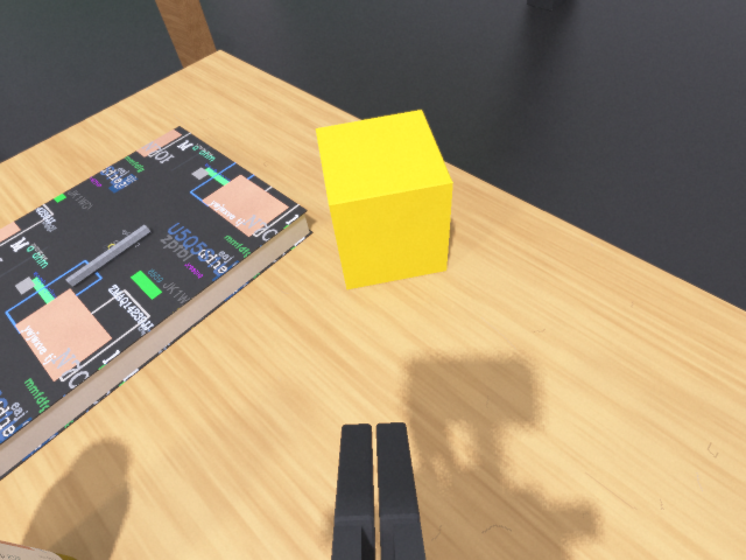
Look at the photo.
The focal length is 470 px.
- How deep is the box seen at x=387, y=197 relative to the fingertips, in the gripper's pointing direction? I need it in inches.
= 5.8
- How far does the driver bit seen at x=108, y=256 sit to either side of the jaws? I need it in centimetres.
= left: 15.9
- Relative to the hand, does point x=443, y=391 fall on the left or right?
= right
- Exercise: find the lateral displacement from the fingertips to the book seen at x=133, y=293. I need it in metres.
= left: 0.138
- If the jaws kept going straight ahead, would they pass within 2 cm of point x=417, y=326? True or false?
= false
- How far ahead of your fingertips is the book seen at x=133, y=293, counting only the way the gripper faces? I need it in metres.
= 0.174
